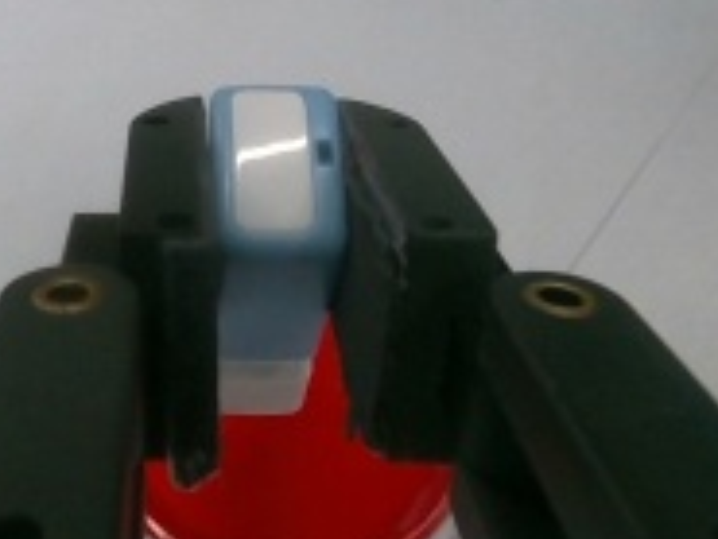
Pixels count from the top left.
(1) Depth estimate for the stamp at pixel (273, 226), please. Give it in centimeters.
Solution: approximately 9.9 centimeters
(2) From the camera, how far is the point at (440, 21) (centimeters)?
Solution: approximately 25.1 centimeters
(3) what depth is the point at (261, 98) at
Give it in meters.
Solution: approximately 0.108 meters
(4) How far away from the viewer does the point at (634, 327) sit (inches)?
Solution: approximately 3.2 inches
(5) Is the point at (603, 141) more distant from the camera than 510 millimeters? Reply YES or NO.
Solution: NO
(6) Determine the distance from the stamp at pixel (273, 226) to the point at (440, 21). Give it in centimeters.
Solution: approximately 16.9 centimeters
